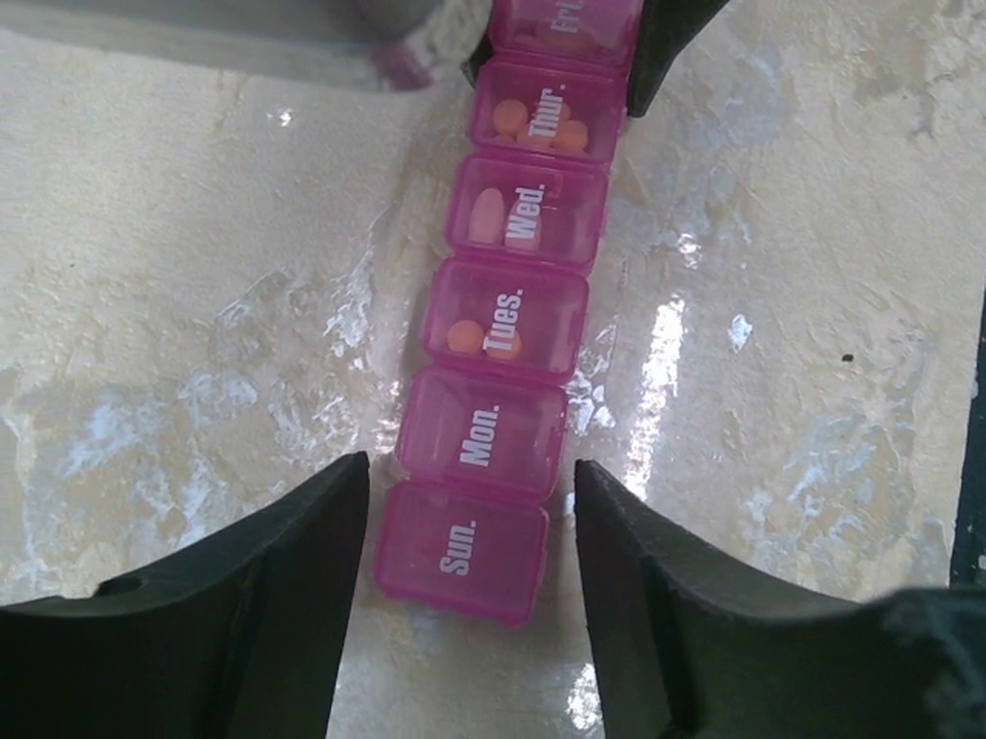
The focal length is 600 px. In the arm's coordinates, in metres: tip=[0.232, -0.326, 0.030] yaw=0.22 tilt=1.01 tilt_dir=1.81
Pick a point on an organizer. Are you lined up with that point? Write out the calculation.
Organizer: pixel (481, 439)
Spot straight below the gripper: (469, 473)
Gap right in the picture ≈ 0.003 m
Gap up in the picture ≈ 0.008 m
Picture right, in the arm's axes = (cos(yaw), sin(yaw)) = (cos(0.22), sin(0.22)) = (0.976, 0.218)
Picture up, in the arm's axes = (-sin(yaw), cos(yaw)) = (-0.218, 0.976)
Move = gap right × picture right + gap up × picture up = 0.003 × (0.976, 0.218) + 0.008 × (-0.218, 0.976) = (0.001, 0.008) m
Target = tip + move = (0.232, -0.326) + (0.001, 0.008) = (0.233, -0.318) m
Length of the move = √(0.001² + 0.008²) = 0.008 m
Lined up (within 0.02 m)? 0.008 < 0.02, so yes
